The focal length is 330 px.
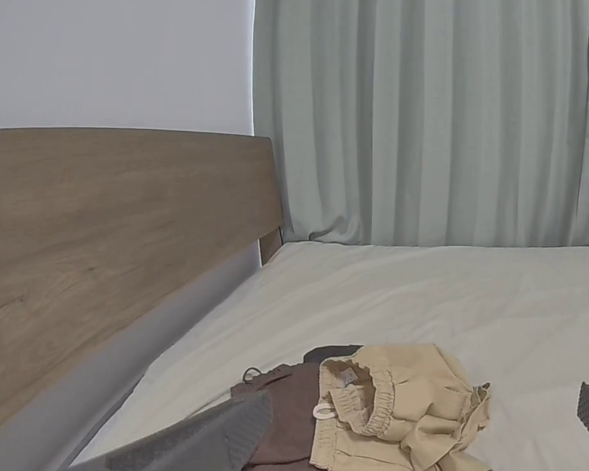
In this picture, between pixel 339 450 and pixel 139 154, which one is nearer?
pixel 339 450

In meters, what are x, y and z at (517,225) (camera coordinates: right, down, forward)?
(0.966, -0.044, 1.222)

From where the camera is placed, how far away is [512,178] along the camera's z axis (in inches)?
46.75

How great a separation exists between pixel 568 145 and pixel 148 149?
5.126 feet

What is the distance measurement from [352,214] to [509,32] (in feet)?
3.49

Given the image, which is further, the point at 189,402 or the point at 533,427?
the point at 189,402

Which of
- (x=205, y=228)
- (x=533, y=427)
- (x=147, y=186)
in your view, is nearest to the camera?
(x=533, y=427)

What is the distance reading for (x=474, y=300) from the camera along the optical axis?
816mm

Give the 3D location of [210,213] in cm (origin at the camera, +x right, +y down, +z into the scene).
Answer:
(-25.1, -6.4, 101.6)

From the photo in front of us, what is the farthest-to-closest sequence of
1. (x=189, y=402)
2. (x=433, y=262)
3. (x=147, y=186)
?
(x=433, y=262)
(x=147, y=186)
(x=189, y=402)

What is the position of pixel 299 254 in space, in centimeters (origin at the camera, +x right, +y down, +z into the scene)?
(2.0, 7.5, 134.2)

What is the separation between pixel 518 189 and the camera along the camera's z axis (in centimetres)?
117.9

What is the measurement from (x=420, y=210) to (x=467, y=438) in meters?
1.10

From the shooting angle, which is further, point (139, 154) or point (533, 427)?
point (139, 154)

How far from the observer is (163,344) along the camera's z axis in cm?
82.9

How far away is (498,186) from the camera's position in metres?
1.23

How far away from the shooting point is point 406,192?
1375 millimetres

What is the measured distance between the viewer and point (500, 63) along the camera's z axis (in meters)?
1.08

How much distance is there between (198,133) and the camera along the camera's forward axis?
964mm

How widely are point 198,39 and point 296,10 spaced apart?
0.49m

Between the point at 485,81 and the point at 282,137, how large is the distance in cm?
89.1

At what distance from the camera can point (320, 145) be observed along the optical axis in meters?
1.40

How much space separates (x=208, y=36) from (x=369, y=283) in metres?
1.00
